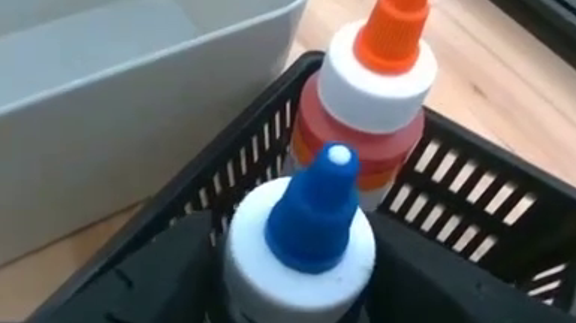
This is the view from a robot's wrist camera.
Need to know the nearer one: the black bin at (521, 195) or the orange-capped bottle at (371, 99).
orange-capped bottle
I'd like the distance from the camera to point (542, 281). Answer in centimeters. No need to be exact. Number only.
16
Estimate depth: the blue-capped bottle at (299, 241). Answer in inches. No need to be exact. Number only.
3
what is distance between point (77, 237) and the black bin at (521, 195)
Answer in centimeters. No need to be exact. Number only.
16
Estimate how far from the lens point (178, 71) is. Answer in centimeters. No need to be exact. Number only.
14
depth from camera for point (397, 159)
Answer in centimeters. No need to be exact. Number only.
13
